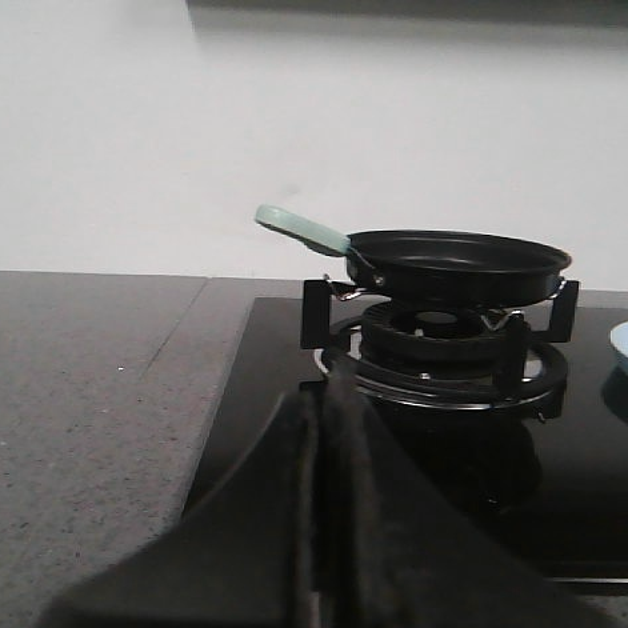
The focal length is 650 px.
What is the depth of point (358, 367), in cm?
43.2
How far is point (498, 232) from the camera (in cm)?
74.3
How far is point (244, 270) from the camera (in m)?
0.747
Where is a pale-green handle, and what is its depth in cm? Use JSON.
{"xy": [322, 239], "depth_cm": 39.4}
